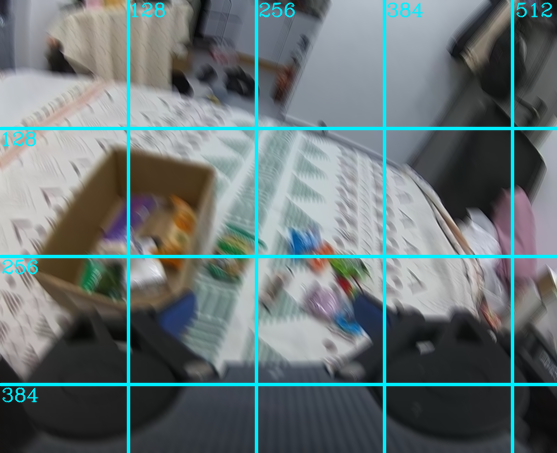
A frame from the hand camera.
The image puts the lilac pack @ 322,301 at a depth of 330 millimeters.
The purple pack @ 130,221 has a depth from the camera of 277 millimeters.
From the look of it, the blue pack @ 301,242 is 384 millimeters from the camera.
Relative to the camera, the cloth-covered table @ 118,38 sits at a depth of 575 millimeters.
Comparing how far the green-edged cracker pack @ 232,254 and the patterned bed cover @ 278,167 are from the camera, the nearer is the green-edged cracker pack.
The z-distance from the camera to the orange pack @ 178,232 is 307 millimeters.
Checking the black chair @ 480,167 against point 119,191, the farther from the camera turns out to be the black chair @ 480,167.
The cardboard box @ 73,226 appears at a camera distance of 230 millimeters.
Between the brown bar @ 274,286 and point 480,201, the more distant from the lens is point 480,201.
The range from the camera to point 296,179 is 515 millimeters.
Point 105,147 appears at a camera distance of 419 millimeters.
